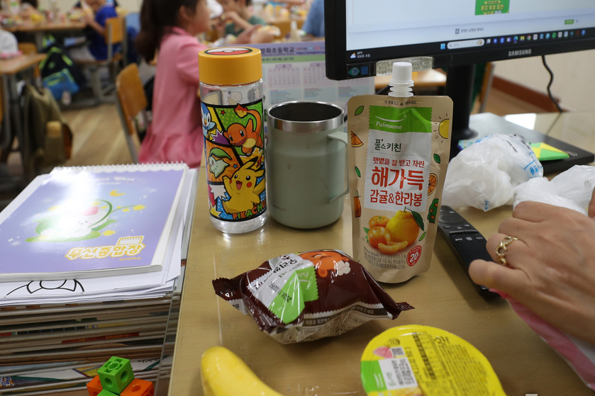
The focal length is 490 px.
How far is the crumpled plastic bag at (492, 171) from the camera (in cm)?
66.0
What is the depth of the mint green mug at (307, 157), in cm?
59.1
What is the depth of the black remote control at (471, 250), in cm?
56.5
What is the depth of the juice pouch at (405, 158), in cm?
49.0
